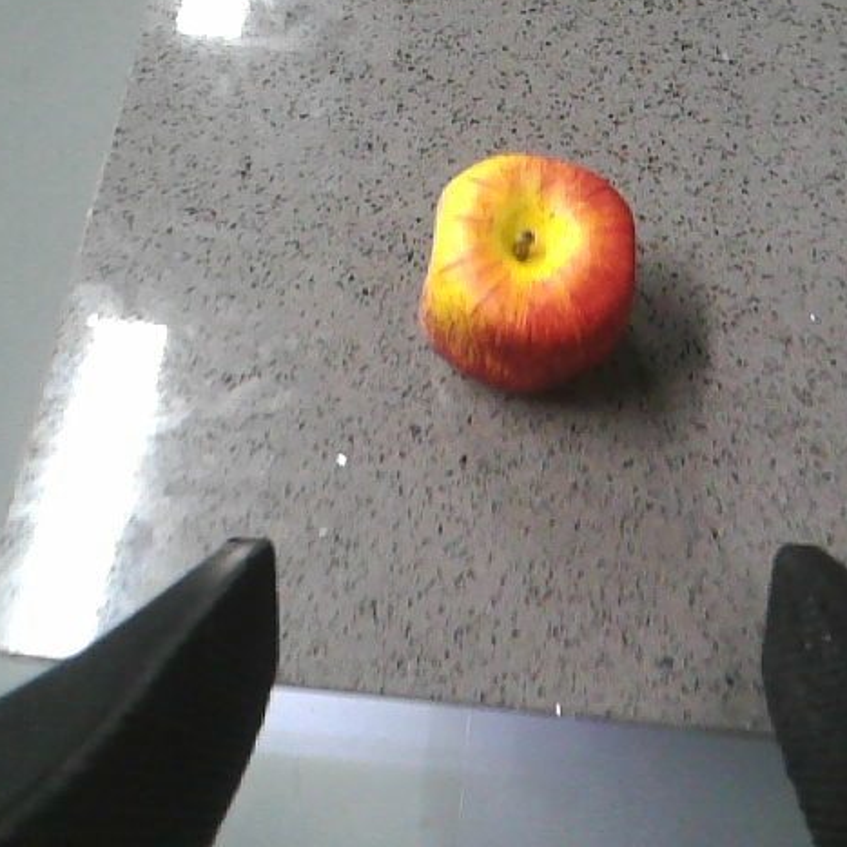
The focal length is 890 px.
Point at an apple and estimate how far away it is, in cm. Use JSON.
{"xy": [525, 307], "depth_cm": 25.0}
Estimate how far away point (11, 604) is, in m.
0.28
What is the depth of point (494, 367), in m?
0.27
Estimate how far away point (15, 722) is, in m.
0.08
